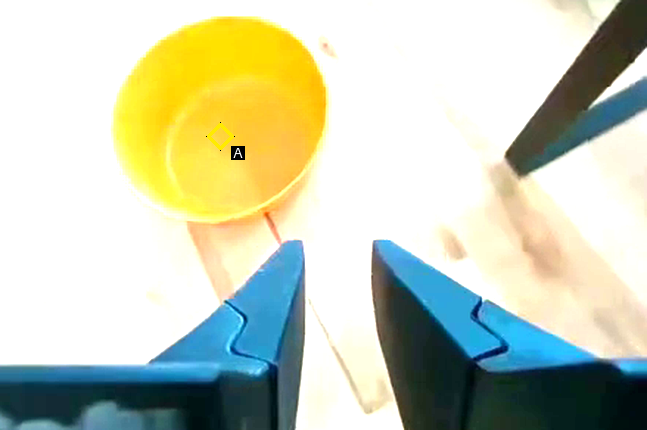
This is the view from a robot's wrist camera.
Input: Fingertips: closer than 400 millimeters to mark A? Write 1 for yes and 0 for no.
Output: 1
